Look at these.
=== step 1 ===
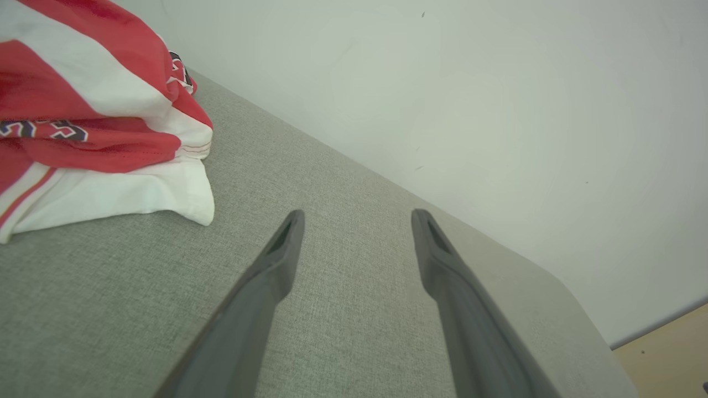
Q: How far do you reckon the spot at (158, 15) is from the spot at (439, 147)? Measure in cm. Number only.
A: 61.3
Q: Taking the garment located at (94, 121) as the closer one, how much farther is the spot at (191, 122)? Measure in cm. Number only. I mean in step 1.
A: 6.3
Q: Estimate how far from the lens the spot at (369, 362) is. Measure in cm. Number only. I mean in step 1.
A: 20.2
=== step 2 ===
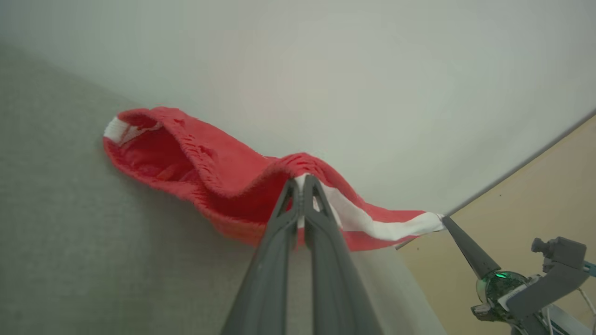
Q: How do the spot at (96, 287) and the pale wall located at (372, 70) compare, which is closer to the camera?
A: spot at (96, 287)
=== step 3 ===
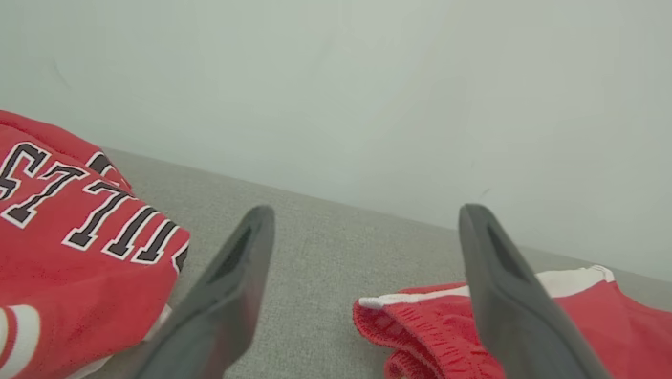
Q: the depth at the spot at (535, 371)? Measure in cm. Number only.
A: 6.7
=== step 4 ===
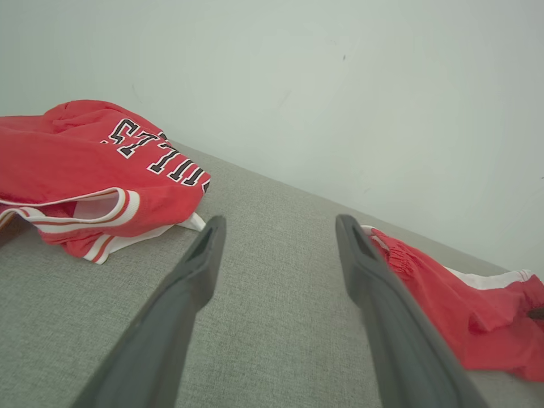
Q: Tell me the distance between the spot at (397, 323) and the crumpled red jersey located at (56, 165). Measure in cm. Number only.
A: 29.8
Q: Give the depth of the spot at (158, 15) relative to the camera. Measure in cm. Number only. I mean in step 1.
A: 47.0
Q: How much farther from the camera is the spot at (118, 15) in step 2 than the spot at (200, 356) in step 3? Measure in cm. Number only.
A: 23.7
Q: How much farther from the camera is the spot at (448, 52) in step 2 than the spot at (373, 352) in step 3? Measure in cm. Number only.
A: 18.2
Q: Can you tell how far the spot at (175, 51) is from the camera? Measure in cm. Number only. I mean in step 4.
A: 60.0
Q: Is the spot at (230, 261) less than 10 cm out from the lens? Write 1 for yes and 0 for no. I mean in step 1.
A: 0
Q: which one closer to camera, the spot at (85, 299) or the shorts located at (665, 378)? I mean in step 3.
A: spot at (85, 299)
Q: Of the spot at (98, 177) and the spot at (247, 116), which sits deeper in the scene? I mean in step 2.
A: spot at (247, 116)
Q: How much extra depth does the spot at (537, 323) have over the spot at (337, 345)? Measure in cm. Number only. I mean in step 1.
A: 19.1
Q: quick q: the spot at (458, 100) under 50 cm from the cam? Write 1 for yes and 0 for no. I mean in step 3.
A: 0
